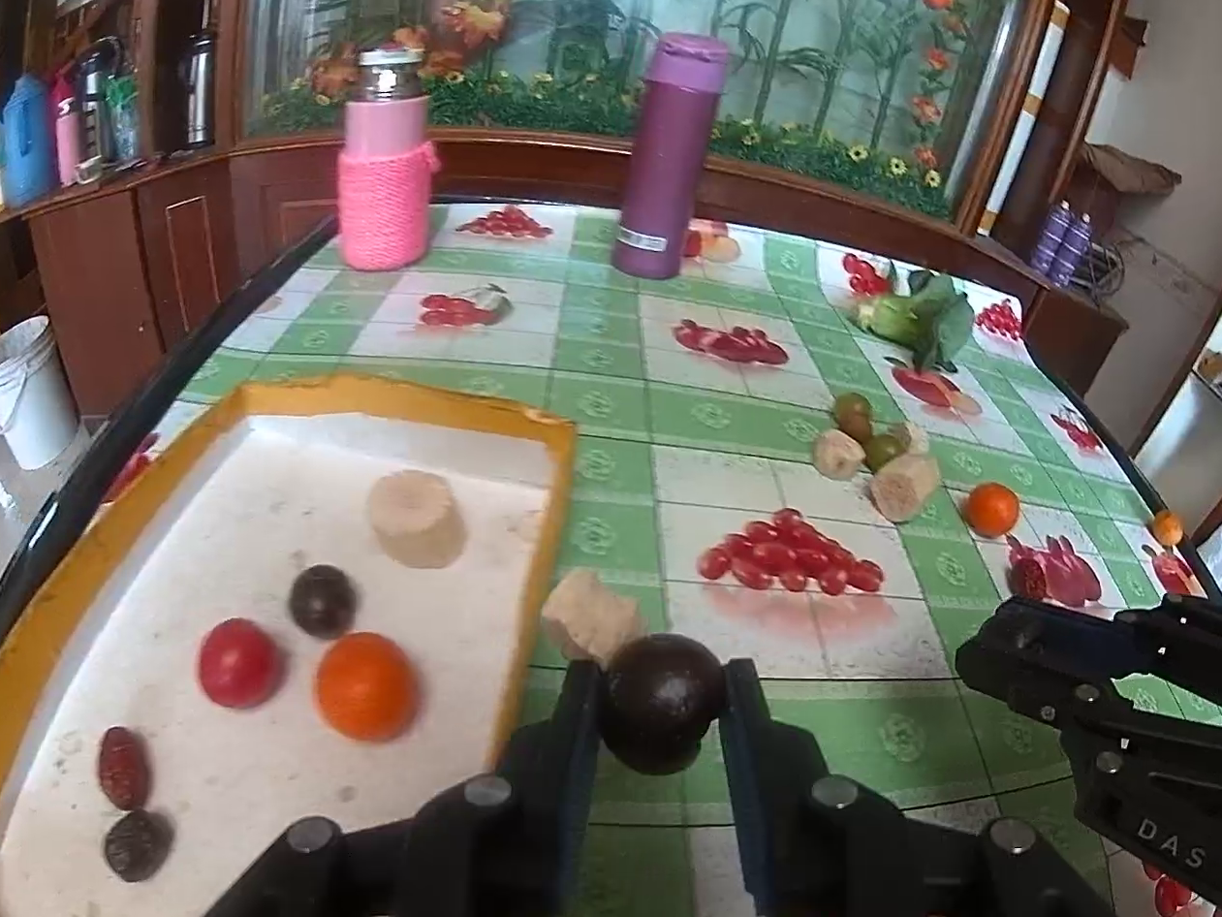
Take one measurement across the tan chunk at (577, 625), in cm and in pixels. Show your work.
True span ≈ 1.7 cm
Opposite edges: (556, 644), (617, 593)
Span in pixels = sqrt((617 - 556)^2 + (644 - 593)^2) = 80 px
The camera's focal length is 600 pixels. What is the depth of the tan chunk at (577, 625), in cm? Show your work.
Depth = focal length * true span / span in pixels = 600 * 1.7 / 80 = 12.8 cm
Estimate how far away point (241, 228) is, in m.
1.011
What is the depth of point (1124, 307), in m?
1.269
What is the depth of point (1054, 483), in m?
0.401
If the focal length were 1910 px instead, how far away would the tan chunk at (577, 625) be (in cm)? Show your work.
Depth = focal length * true span / span in pixels = 1910 * 1.7 / 80 = 40.6 cm
